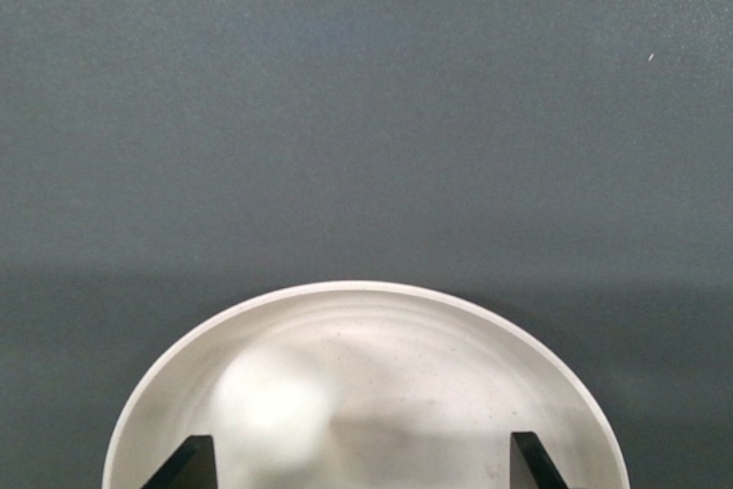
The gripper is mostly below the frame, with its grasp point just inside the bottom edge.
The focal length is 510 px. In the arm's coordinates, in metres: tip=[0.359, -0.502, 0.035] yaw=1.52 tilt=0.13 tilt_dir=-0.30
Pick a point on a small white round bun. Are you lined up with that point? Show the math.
Small white round bun: pixel (274, 406)
Going straight down, the gripper lands at: (374, 407)
Gap right in the picture ≈ -0.041 m
Gap up in the picture ≈ 0.001 m
Picture right, in the arm's axes = (cos(yaw), sin(yaw)) = (cos(1.52), sin(1.52)) = (0.051, 0.999)
Picture up, in the arm's axes = (-sin(yaw), cos(yaw)) = (-0.999, 0.051)
Move = gap right × picture right + gap up × picture up = -0.041 × (0.051, 0.999) + 0.001 × (-0.999, 0.051) = (-0.003, -0.041) m
Target = tip + move = (0.359, -0.502) + (-0.003, -0.041) = (0.356, -0.543) m
Length of the move = √((-0.003)² + (-0.041)²) = 0.041 m
Lined up (within 0.02 m)? 0.041 ≥ 0.02, so no
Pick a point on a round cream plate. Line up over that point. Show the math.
Round cream plate: pixel (523, 363)
Going straight down, the gripper lands at: (374, 407)
Gap right in the picture ≈ 0.056 m
Gap up in the picture ≈ 0.024 m
Picture right, in the arm's axes = (cos(yaw), sin(yaw)) = (cos(1.52), sin(1.52)) = (0.051, 0.999)
Picture up, in the arm's axes = (-sin(yaw), cos(yaw)) = (-0.999, 0.051)
Move = gap right × picture right + gap up × picture up = 0.056 × (0.051, 0.999) + 0.024 × (-0.999, 0.051) = (-0.021, 0.057) m
Target = tip + move = (0.359, -0.502) + (-0.021, 0.057) = (0.338, -0.445) m
Length of the move = √((-0.021)² + 0.057²) = 0.061 m
Lined up before moving (within 0.02 m)? 0.061 ≥ 0.02, so no
